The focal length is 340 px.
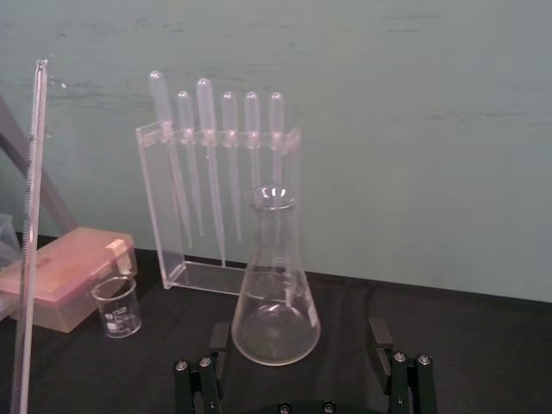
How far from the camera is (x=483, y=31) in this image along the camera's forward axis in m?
0.49

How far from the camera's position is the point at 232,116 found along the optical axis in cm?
32.4

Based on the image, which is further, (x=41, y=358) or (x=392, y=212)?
(x=392, y=212)

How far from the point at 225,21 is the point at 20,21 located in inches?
17.26

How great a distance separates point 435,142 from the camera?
0.56m

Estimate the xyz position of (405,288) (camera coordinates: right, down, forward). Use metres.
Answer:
(0.148, 0.089, 0.398)

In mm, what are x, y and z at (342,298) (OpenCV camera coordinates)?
(72, 98, 384)

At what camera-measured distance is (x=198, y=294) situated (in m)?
0.39

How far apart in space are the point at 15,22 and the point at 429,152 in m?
0.84

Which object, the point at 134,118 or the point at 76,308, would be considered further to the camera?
the point at 134,118

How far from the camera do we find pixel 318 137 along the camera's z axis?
0.61 m

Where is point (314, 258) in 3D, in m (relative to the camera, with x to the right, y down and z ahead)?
(0.074, 0.097, 0.721)

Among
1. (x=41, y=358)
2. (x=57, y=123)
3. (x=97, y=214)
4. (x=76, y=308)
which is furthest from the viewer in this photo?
(x=97, y=214)

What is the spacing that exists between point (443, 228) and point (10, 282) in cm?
63.8

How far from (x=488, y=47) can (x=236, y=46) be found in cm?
39.6

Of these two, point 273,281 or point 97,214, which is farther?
point 97,214

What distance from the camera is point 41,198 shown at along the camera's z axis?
1.349 ft

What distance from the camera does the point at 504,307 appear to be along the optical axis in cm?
36.3

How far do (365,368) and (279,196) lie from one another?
172 mm

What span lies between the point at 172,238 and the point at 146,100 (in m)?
0.40

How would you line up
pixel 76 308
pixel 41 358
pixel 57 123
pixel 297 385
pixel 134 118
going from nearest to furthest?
pixel 297 385
pixel 41 358
pixel 76 308
pixel 134 118
pixel 57 123

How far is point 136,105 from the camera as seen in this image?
2.249ft

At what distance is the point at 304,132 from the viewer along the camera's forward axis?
2.032 ft
